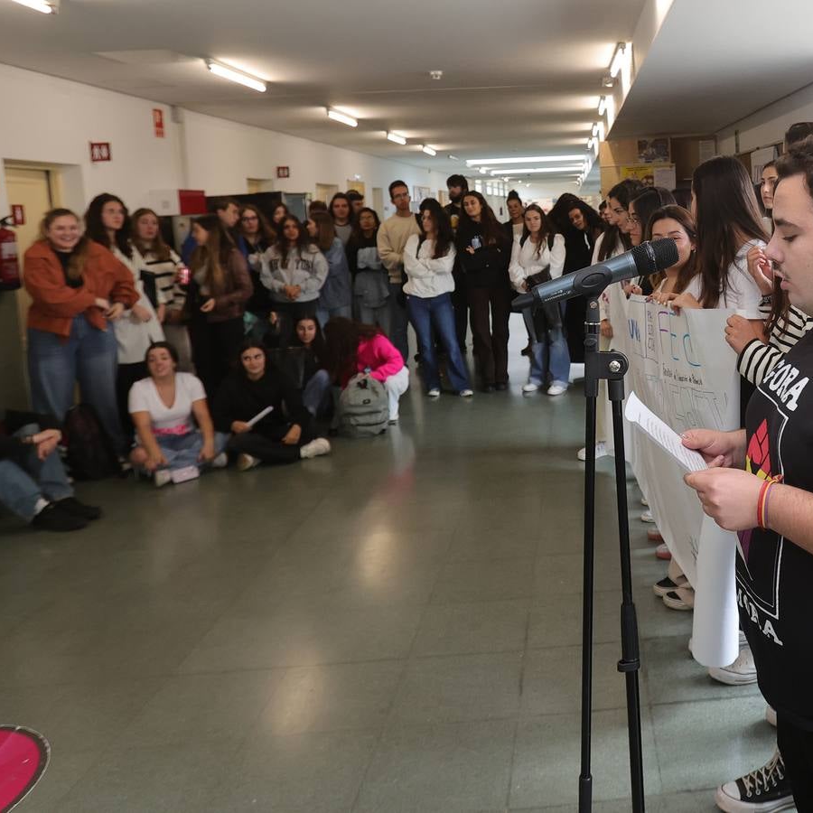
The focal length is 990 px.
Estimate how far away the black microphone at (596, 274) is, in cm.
195.0
